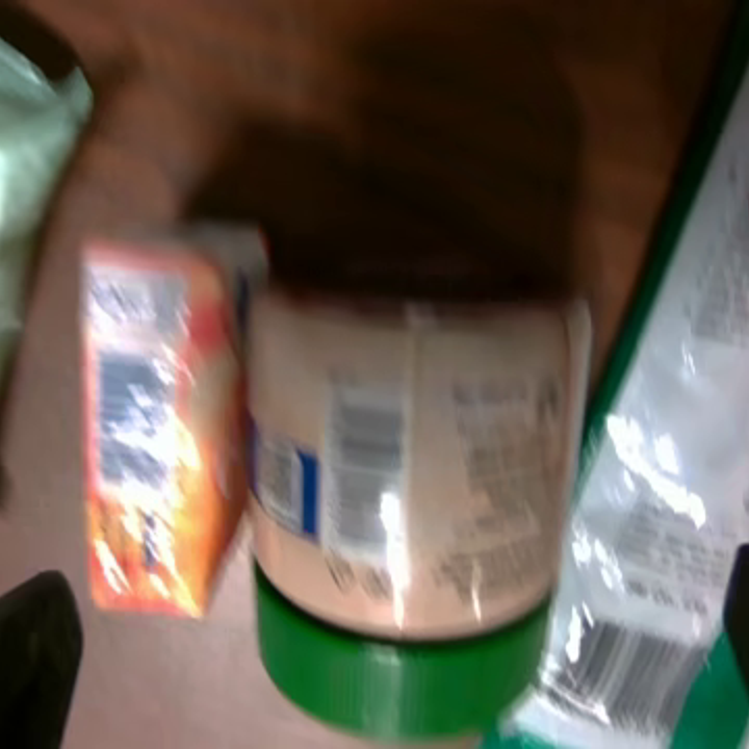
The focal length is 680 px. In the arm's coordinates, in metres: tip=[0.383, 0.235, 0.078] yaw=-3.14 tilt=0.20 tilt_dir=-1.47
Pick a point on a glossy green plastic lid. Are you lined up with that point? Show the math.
Glossy green plastic lid: pixel (394, 689)
Going straight down, the gripper lands at: (385, 554)
Error right in the image: about 0.001 m
Error up in the image: about -0.029 m
Image right, in the arm's axes = (cos(yaw), sin(yaw)) = (cos(-3.14), sin(-3.14)) = (-1.000, -0.002)
Image up, in the arm's axes = (-sin(yaw), cos(yaw)) = (0.002, -1.000)
Move = error right * image right + error up * image up = 0.001 * (-1.000, -0.002) + (-0.029) * (0.002, -1.000) = (-0.001, 0.029) m
Target = tip + move = (0.383, 0.235) + (-0.001, 0.029) = (0.382, 0.264) m
Length of the move = sqrt((-0.001)^2 + 0.029^2) = 0.029 m
Lined up (within 0.02 m)? 0.029 >= 0.02, so no
